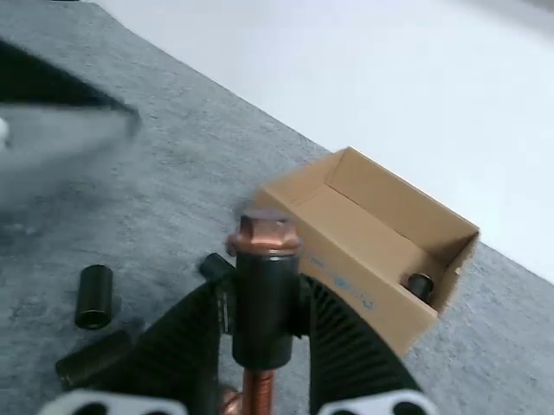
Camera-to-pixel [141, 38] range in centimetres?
Roughly 58.8 cm.
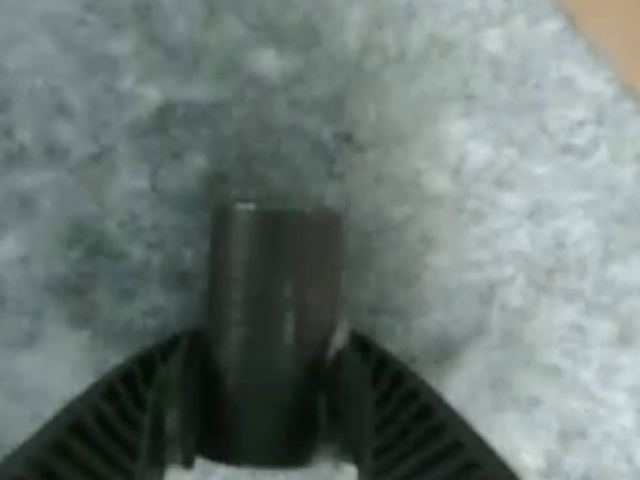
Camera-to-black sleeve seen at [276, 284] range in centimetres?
Roughly 10.9 cm.
